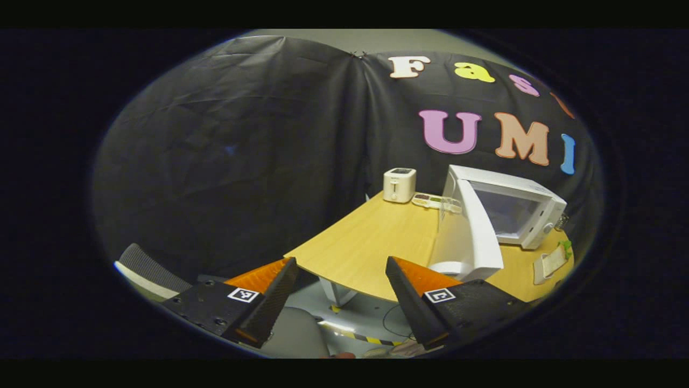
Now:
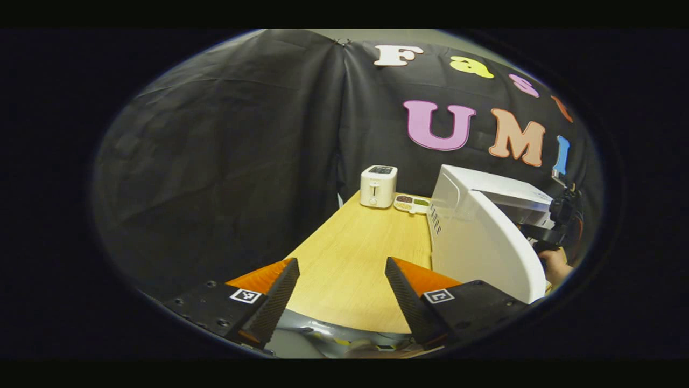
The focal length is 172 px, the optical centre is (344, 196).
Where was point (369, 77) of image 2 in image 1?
[388, 89]
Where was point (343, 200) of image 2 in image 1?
[369, 197]
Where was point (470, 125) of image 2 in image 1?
[477, 130]
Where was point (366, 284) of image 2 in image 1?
[379, 253]
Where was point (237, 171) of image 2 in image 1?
[283, 167]
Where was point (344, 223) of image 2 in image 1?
[366, 216]
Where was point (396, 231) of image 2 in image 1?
[409, 220]
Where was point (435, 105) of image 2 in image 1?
[445, 114]
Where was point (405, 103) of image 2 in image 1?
[420, 113]
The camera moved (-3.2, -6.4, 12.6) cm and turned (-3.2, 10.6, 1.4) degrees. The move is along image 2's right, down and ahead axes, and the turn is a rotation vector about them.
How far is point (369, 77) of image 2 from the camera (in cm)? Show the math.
Match in image 1: (388, 89)
Lens distortion: too large to triangulate
Depth: about 64.6 cm
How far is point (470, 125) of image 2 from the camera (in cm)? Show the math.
Match in image 1: (477, 130)
Lens distortion: too large to triangulate
Depth: about 52.9 cm
